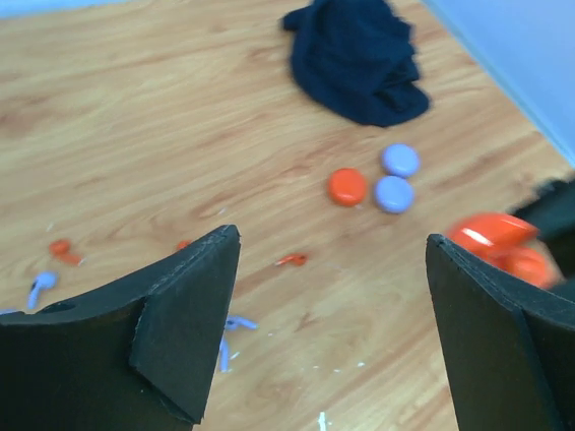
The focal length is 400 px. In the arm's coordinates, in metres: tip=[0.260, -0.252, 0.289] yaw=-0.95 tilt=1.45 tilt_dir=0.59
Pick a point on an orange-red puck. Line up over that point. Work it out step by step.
Orange-red puck: pixel (346, 184)
Spot straight below the gripper: (254, 360)
Error right in the image: about 0.082 m
Error up in the image: about 0.199 m
Image right, in the arm's axes = (cos(yaw), sin(yaw)) = (cos(-0.95), sin(-0.95)) = (0.582, -0.813)
Image up, in the arm's axes = (-sin(yaw), cos(yaw)) = (0.813, 0.582)
Move = error right * image right + error up * image up = 0.082 * (0.582, -0.813) + 0.199 * (0.813, 0.582) = (0.210, 0.049) m
New position = tip + move = (0.260, -0.252) + (0.210, 0.049) = (0.470, -0.203) m
Distance to move = sqrt(0.210^2 + 0.049^2) = 0.216 m
Lined up to begin with (within 0.02 m)? 0.216 >= 0.02, so no
